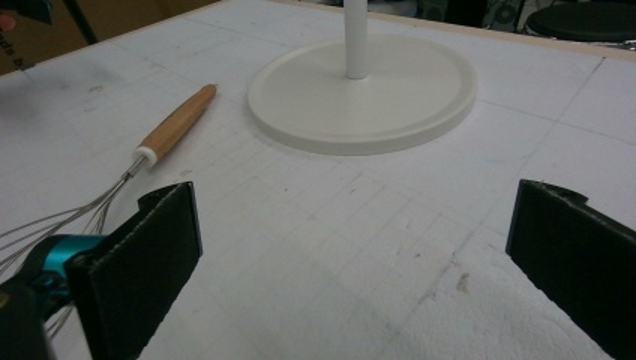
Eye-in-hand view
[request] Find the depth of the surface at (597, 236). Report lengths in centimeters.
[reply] Depth: 6.5 centimeters.
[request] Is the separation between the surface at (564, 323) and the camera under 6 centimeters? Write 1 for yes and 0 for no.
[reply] 0
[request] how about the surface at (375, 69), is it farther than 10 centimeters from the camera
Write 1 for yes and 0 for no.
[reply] 1
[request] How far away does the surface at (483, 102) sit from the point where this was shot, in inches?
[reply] 10.2 inches.
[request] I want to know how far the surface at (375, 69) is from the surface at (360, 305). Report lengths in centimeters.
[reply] The distance is about 23.2 centimeters.
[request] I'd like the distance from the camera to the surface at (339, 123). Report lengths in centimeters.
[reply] Roughly 24.4 centimeters from the viewpoint.
